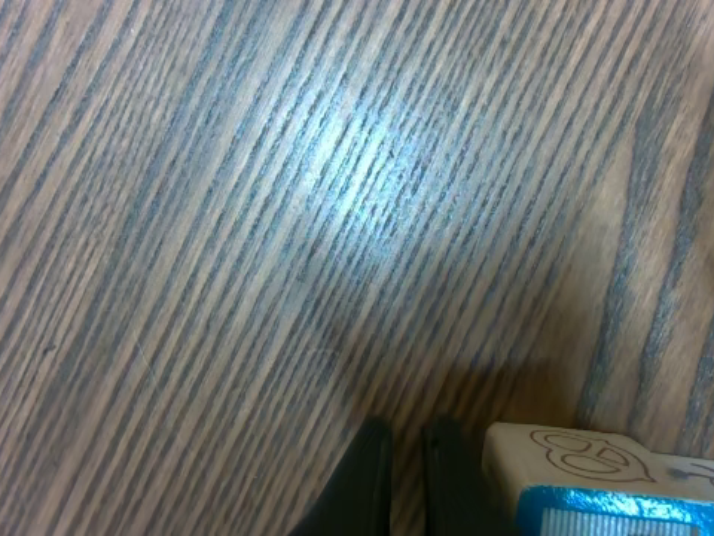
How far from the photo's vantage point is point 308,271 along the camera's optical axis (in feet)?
0.339

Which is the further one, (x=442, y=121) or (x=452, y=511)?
(x=442, y=121)

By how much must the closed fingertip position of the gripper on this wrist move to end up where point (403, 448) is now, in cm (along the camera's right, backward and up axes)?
(0.2, -0.5, -0.4)

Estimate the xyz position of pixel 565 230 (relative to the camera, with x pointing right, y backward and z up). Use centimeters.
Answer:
(4.3, -9.5, 0.8)

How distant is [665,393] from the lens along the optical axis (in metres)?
0.092

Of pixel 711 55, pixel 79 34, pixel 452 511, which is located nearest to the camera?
pixel 452 511

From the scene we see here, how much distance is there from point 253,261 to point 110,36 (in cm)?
5.9

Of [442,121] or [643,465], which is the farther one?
[442,121]

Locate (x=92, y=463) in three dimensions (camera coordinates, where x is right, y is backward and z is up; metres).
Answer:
(-0.057, -0.109, -0.042)

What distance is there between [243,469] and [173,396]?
2.2cm

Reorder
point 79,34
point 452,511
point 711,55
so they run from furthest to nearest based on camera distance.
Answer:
point 79,34
point 711,55
point 452,511

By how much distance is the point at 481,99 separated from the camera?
9.9 cm

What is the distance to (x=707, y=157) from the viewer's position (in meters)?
0.092

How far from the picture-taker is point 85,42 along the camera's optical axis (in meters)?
0.112

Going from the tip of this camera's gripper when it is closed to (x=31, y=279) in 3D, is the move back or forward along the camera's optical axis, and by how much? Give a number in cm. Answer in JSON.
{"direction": "forward", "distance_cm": 1.7}

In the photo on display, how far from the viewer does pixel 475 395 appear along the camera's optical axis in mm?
97

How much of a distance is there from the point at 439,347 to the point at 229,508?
0.184 feet

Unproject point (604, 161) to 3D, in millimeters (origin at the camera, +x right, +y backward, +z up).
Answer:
(51, -95, 22)

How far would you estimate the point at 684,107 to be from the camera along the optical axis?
3.64 inches

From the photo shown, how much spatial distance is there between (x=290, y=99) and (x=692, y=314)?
0.095 meters

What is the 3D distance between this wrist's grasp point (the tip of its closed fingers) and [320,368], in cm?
2.2

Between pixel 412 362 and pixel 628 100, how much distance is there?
7.0 centimetres

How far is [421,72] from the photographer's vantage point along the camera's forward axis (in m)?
0.101

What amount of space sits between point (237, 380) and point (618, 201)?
0.088 metres

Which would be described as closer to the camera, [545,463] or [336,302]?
[545,463]

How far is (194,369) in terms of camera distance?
0.106m

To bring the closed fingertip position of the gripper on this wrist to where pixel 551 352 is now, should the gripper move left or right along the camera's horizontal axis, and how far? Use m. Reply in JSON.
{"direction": "right", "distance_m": 0.032}
